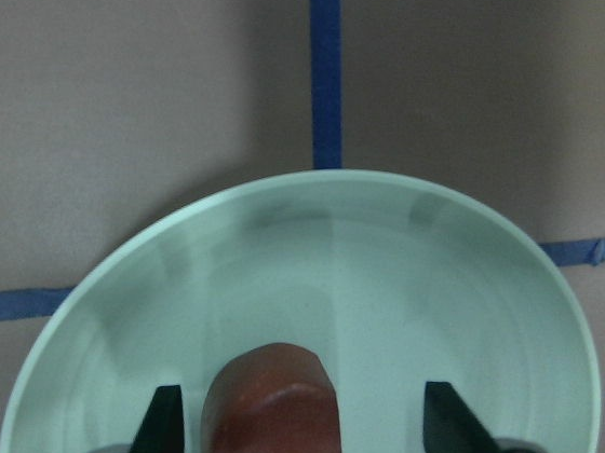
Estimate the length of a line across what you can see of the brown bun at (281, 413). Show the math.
True size ≈ 4.2 cm
Opposite edges: (203, 413), (338, 413)
Apparent size = 338 - 203 = 135 px
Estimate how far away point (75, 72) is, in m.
0.150
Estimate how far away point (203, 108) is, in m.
0.158
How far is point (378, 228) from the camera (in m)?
0.165
